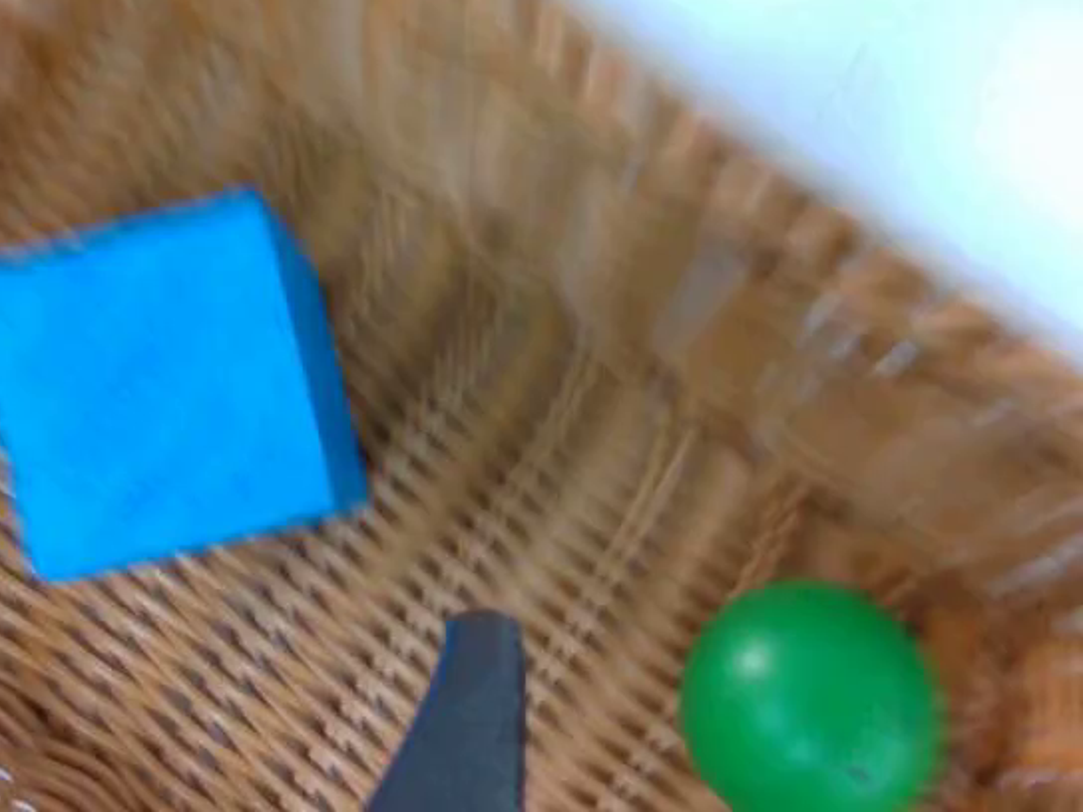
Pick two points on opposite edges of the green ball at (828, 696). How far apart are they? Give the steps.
True span ≈ 4.4 cm
Opposite edges: (681, 696), (940, 696)
Span in pixels = 940 − 681 = 259 px
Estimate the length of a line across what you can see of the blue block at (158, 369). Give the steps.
True span ≈ 5.0 cm
Opposite edges: (122, 224), (204, 546)
Span in pixels = √((204 − 122)² + (546 − 224)²) = 332 px
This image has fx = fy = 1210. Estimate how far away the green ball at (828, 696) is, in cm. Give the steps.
Depth = focal length × true span ÷ span in pixels = 1210 × 4.4 ÷ 259 = 20.6 cm
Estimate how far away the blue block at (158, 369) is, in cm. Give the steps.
Depth = focal length × true span ÷ span in pixels = 1210 × 5.0 ÷ 332 = 18.2 cm
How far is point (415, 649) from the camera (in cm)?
23.4
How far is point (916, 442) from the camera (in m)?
0.21
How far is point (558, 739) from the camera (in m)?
0.23
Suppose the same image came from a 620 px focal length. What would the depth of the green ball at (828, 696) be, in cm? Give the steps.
Depth = focal length × true span ÷ span in pixels = 620 × 4.4 ÷ 259 = 10.5 cm
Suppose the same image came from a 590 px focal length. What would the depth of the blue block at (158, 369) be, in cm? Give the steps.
Depth = focal length × true span ÷ span in pixels = 590 × 5.0 ÷ 332 = 8.9 cm
